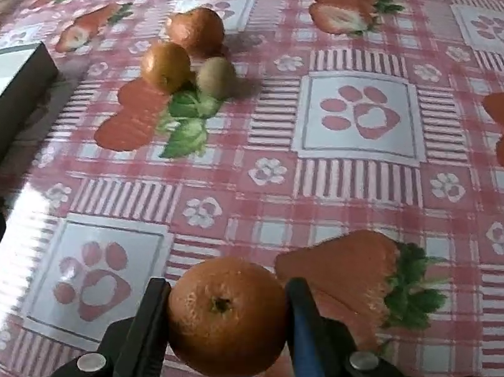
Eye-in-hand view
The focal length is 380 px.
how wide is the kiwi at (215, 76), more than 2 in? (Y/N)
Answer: N.
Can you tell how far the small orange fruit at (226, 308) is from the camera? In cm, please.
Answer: 9.9 cm.
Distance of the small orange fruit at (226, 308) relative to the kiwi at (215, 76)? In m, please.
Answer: 0.164 m.
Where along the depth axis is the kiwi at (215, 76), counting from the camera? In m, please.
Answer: 0.227 m.
